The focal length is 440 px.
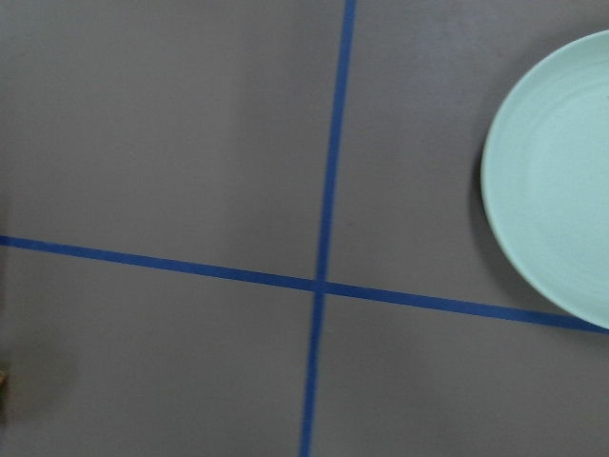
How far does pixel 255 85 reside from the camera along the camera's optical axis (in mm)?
397

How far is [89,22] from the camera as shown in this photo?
42.5cm

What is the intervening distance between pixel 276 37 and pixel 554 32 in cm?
23.3

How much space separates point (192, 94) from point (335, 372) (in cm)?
28.3

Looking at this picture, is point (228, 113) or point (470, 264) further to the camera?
point (228, 113)

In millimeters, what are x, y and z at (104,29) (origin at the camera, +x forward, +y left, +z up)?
(423, 194, 190)

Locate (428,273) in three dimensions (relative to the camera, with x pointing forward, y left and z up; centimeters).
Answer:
(37.1, -10.5, -4.0)

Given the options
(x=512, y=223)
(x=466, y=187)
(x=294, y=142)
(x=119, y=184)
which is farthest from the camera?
(x=119, y=184)

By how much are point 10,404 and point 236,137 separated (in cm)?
34.6

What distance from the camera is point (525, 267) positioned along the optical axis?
1.096 feet

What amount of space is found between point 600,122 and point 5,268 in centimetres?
55.4

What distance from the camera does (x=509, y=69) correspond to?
363 mm

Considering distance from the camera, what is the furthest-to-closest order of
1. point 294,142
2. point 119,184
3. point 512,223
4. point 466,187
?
point 119,184 > point 294,142 > point 466,187 > point 512,223

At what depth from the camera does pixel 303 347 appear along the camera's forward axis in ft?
1.270

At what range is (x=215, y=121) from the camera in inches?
15.86

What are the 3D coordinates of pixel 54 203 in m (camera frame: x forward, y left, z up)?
(0.428, 0.244, 0.023)

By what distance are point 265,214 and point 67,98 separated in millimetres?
230

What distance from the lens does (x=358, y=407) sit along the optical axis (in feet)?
1.243

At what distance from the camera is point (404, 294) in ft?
1.227

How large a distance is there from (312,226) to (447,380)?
173 millimetres

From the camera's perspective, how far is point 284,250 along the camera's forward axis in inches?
15.39

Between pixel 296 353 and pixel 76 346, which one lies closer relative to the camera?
pixel 296 353
